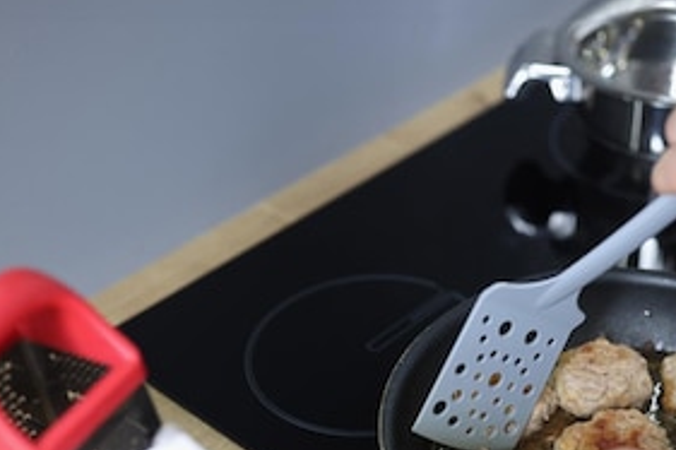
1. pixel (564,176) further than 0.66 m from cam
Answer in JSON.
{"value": true}
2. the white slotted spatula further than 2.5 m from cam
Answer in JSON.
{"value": false}
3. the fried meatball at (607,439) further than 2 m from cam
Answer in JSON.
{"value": false}
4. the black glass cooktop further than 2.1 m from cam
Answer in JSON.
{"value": false}
